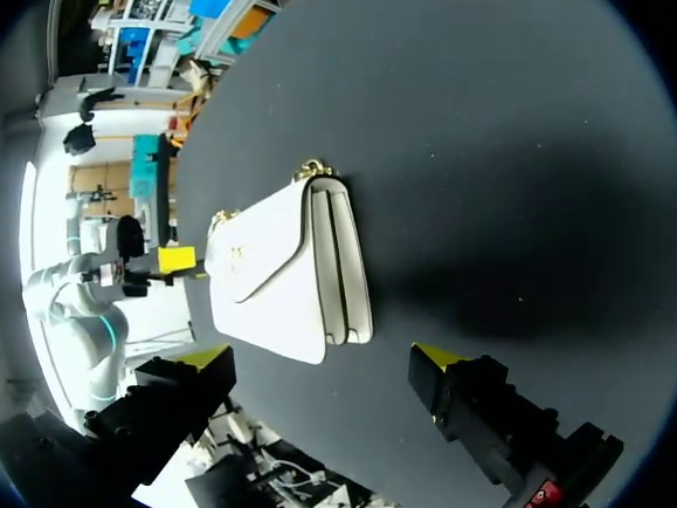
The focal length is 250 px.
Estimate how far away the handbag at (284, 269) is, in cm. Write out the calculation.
Real span ≈ 13.1 cm
Edge pixels: (271, 195), (300, 361)
Apparent span = sqrt((300 - 271)^2 + (361 - 195)^2) = 169 px
Distance from the camera = focal length * real span / apparent span = 250 * 13.1 / 169 = 19.4 cm
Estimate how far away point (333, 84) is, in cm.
19.2
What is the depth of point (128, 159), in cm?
237.2
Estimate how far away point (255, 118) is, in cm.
29.4
